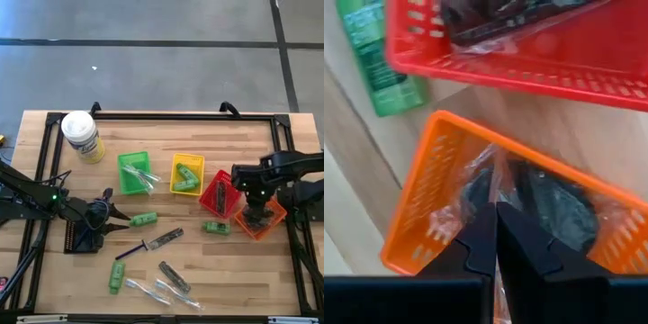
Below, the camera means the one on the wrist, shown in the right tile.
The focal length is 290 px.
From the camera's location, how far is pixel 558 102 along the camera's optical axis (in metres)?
0.18

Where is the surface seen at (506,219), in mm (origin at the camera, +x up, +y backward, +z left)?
(-17, -88, -6)

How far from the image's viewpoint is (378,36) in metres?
0.17

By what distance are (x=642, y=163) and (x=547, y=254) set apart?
0.15 metres

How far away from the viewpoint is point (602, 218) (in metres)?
0.19

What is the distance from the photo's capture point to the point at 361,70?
0.17 meters

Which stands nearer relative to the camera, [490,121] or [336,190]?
[490,121]

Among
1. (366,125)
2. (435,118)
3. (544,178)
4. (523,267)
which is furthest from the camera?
(366,125)

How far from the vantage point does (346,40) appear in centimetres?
19.4

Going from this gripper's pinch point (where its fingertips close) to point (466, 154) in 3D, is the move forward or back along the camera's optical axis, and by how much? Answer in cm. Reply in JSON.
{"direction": "forward", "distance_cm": 9.1}

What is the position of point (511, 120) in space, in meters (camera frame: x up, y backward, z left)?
(0.027, -0.192, -0.016)

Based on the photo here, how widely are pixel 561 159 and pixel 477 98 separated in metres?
0.07

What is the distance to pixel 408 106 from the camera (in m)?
0.18

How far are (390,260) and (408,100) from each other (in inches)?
3.92

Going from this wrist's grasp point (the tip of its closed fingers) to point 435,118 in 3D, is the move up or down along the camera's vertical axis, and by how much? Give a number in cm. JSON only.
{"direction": "up", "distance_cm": 4.0}

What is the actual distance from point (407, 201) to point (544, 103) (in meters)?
0.10

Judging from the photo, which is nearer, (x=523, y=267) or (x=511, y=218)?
(x=523, y=267)

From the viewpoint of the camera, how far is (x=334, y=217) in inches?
9.49

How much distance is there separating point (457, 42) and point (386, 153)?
9.6 cm

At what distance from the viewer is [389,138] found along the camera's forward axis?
0.21 meters

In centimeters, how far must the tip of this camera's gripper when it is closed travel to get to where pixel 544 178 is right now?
7.6

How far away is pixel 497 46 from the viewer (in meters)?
0.17

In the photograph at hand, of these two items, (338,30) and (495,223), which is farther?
(338,30)

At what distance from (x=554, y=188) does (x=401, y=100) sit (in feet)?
0.35

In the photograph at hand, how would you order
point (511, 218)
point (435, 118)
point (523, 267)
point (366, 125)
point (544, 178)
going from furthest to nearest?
point (366, 125)
point (544, 178)
point (435, 118)
point (511, 218)
point (523, 267)

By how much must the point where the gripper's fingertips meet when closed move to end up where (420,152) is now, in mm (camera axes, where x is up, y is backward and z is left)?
(24, -37, 38)

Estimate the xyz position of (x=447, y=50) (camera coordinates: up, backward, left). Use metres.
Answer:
(0.068, -0.175, 0.023)
